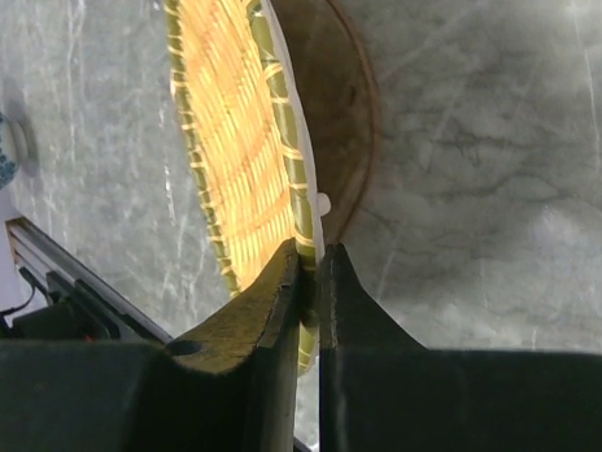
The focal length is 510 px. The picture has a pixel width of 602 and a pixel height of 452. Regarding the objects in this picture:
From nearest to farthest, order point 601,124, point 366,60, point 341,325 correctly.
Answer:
point 341,325, point 601,124, point 366,60

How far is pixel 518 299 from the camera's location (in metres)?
0.180

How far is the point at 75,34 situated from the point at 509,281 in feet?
1.298

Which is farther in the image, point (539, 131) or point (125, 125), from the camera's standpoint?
point (125, 125)

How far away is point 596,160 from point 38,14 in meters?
0.502

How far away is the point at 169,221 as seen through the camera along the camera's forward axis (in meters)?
0.378

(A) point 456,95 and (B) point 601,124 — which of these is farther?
(A) point 456,95

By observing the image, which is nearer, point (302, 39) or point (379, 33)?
point (379, 33)

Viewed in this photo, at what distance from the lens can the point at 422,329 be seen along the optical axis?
21.9 cm

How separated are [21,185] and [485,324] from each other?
0.671m

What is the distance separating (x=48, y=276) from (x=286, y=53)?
24.59 inches

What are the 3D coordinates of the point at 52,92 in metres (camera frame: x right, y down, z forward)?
(-0.243, -0.130, 0.503)

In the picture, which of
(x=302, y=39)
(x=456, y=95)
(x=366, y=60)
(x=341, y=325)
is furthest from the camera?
(x=302, y=39)

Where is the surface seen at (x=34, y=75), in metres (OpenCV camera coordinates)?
(-0.276, -0.156, 0.532)

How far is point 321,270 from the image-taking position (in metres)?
0.122

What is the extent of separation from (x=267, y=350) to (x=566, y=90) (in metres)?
0.126

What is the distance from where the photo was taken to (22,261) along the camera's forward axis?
79.3 cm

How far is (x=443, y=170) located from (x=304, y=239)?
0.083 meters

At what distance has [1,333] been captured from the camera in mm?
544

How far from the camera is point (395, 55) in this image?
7.46 inches

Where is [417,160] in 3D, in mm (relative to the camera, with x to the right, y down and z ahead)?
(45, -26, 196)

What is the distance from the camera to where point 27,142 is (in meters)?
0.614

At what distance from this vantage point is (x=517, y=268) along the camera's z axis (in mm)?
176
